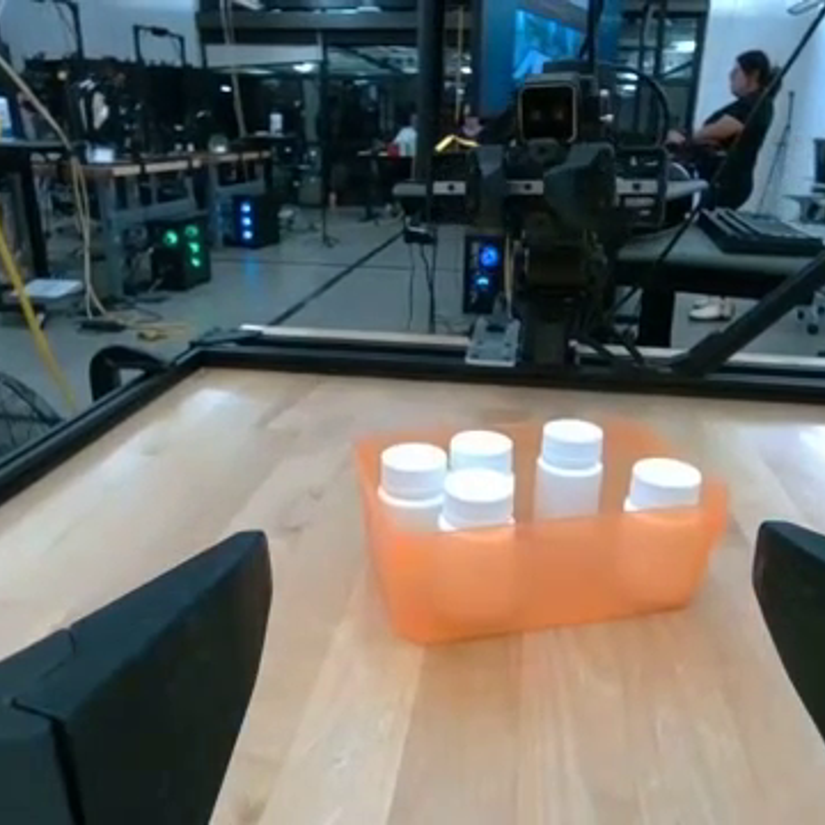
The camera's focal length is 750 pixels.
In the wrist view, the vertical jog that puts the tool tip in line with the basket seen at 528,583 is 5.7 inches down.
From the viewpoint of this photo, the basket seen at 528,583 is 14.4 inches away.
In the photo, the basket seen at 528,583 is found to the right of the gripper.
